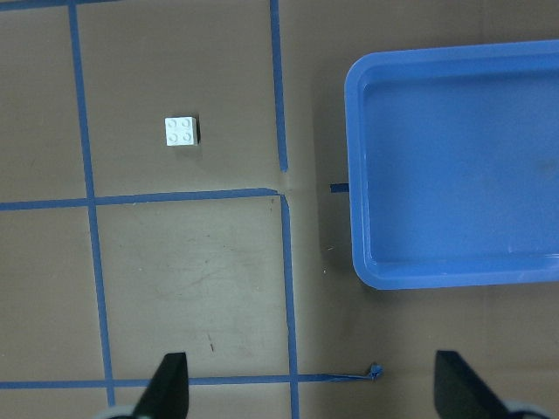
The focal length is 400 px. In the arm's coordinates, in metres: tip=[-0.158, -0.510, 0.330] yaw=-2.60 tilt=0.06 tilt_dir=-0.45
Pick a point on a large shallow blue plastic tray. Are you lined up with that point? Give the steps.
Large shallow blue plastic tray: at (452, 127)
Spot straight below the gripper: (304, 241)
Offset right in the image ≈ 0.175 m
Offset up in the image ≈ 0.133 m
Image right, in the arm's axes = (cos(yaw), sin(yaw)) = (cos(-2.60), sin(-2.60)) = (-0.857, -0.516)
Image up, in the arm's axes = (-sin(yaw), cos(yaw)) = (0.516, -0.857)
Move = offset right * image right + offset up * image up = 0.175 * (-0.857, -0.516) + 0.133 * (0.516, -0.857) = (-0.081, -0.204) m
Target = tip + move = (-0.158, -0.510) + (-0.081, -0.204) = (-0.239, -0.714) m
Length of the move = sqrt((-0.081)^2 + (-0.204)^2) = 0.219 m
Lined up (within 0.02 m)? 0.219 >= 0.02, so no
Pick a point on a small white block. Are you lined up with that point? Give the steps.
Small white block: at (181, 133)
Spot straight below the gripper: (304, 241)
Offset right in the image ≈ -0.141 m
Offset up in the image ≈ 0.133 m
Image right, in the arm's axes = (cos(yaw), sin(yaw)) = (cos(-2.60), sin(-2.60)) = (-0.857, -0.516)
Image up, in the arm's axes = (-sin(yaw), cos(yaw)) = (0.516, -0.857)
Move = offset right * image right + offset up * image up = -0.141 * (-0.857, -0.516) + 0.133 * (0.516, -0.857) = (0.189, -0.041) m
Target = tip + move = (-0.158, -0.510) + (0.189, -0.041) = (0.031, -0.551) m
Length of the move = sqrt(0.189^2 + (-0.041)^2) = 0.193 m
Lined up (within 0.02 m)? 0.193 >= 0.02, so no
